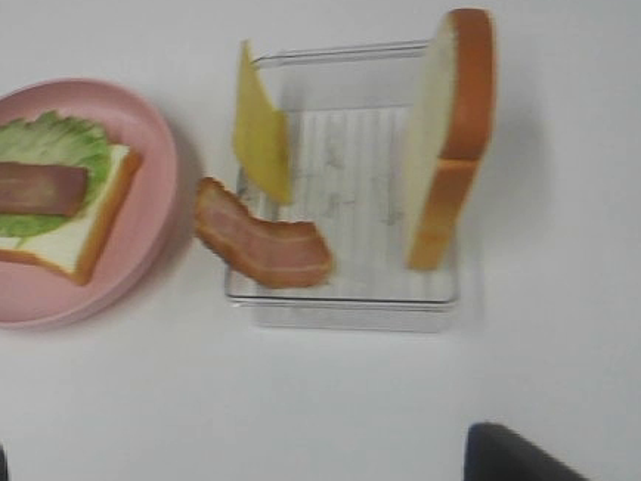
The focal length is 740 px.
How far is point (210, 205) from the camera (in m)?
0.414
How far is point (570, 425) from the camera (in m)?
0.400
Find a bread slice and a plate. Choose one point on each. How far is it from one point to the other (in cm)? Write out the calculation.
Bread slice: pixel (452, 109), depth ≈ 35.4 cm
Plate: pixel (9, 294), depth ≈ 51.7 cm
Gap in the image plane ≈ 27.4 cm
Depth gap = 51.7 - 35.4 = 16.3 cm
Distance = √(gap in the image plane² + depth gap²) = √(27.4² + 16.3²) = 31.9 cm
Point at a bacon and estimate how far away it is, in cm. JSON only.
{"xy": [285, 254], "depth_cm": 47.4}
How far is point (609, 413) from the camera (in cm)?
39.8
